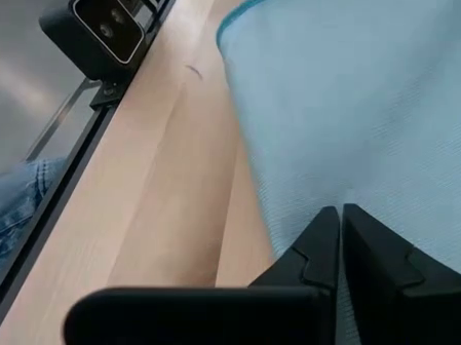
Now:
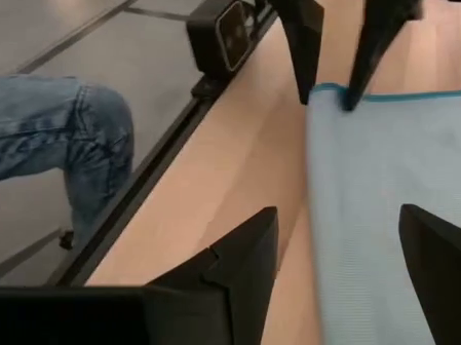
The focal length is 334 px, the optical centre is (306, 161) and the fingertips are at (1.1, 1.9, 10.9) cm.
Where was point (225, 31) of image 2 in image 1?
[92, 18]
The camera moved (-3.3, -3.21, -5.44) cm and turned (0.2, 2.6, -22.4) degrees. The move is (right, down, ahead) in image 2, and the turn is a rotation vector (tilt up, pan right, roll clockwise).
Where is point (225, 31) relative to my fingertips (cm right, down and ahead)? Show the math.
Match in image 1: (92, 18)
Lens distortion: small
Corrected for the turn = (92, 18) rotated by (-0.2, -2.6, 22.4) degrees = (144, -60)
Parallax in y = -60 - 31 = -91 px
Pixels from centre = -60 - 161 = -221 px
Depth = (focal length · move down - pixels from centre · move ahead) / parallax = (334 · (-3.21) - (-221) · (-5.44)) / (-91) = (-1072.14 - 1202.24) / (-91) = -2274.38 / (-91) = 25.0 cm
Right of the camera = (x - centre x) · depth / focal length = (225 - 306) · 25.0 / 334 = -6.1 cm
Down from the camera = (y - centre y) · depth / focal length = (31 - 161) · 25.0 / 334 = -9.7 cm
Offset = (right, down, depth) - fingertips = (-6.1, -9.7, 25.0) - (1.1, 1.9, 10.9) = (-7.2, -11.6, 14.1) cm
If I closed now, would that point be between the fingertips? no
